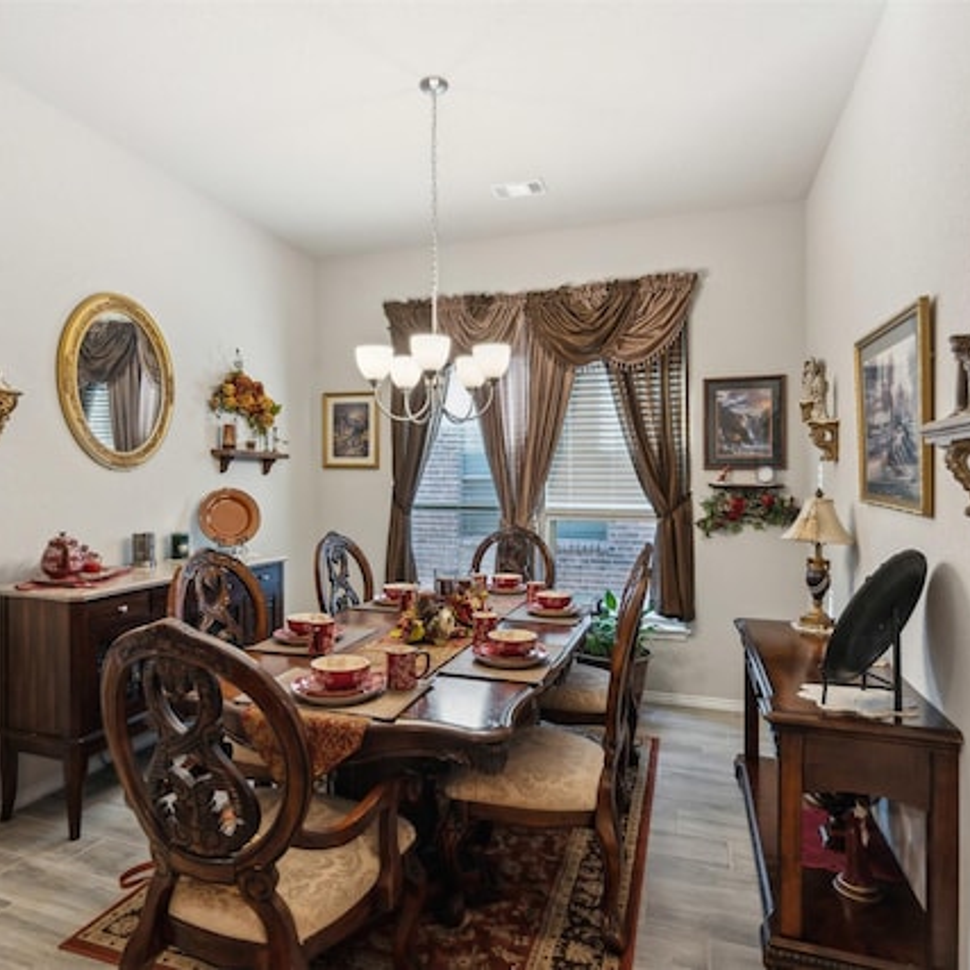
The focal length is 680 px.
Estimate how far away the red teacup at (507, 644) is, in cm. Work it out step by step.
Edge pixels: (484, 643), (538, 643)
Physical size ≈ 18.6 cm
Size in the image = 538 − 484 = 54 px
Depth = focal length × physical size ÷ size in the image = 680 × 18.6 ÷ 54 = 234.2 cm
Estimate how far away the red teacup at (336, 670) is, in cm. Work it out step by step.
Edge pixels: (311, 671), (370, 669)
Physical size ≈ 17.2 cm
Size in the image = √((370 − 311)² + (671 − 669)²) = 59 px
Depth = focal length × physical size ÷ size in the image = 680 × 17.2 ÷ 59 = 198.2 cm
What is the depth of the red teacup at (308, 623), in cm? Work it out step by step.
Edge pixels: (285, 624), (335, 624)
Physical size ≈ 18.5 cm
Size in the image = 335 − 285 = 50 px
Depth = focal length × physical size ÷ size in the image = 680 × 18.5 ÷ 50 = 251.6 cm
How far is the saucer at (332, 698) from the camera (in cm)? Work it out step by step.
Edge pixels: (291, 691), (385, 688)
Physical size ≈ 26.6 cm
Size in the image = √((385 − 291)² + (691 − 688)²) = 94 px
Depth = focal length × physical size ÷ size in the image = 680 × 26.6 ÷ 94 = 192.4 cm
